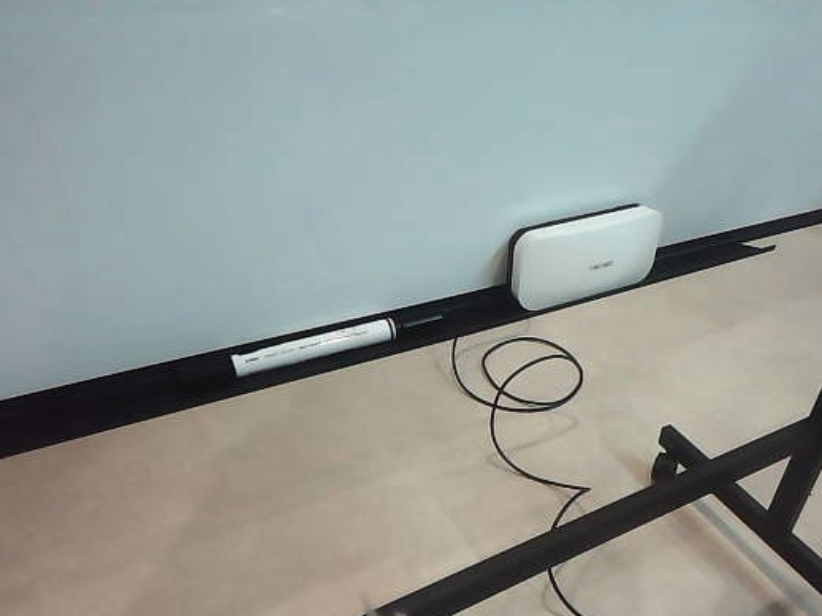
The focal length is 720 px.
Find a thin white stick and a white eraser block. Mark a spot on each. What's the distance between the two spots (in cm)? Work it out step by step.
Thin white stick: pixel (314, 346), depth ~ 47.1 cm
White eraser block: pixel (586, 255), depth ~ 53.4 cm
Gap across the image ~ 19.9 cm
Depth gap = 53.4 - 47.1 = 6.3 cm
Distance = sqrt(gap across the image**2 + depth gap**2) = sqrt(19.9**2 + 6.3**2) = 20.9 cm
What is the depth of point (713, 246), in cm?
63.8
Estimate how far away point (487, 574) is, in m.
0.765
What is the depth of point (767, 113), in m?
0.589
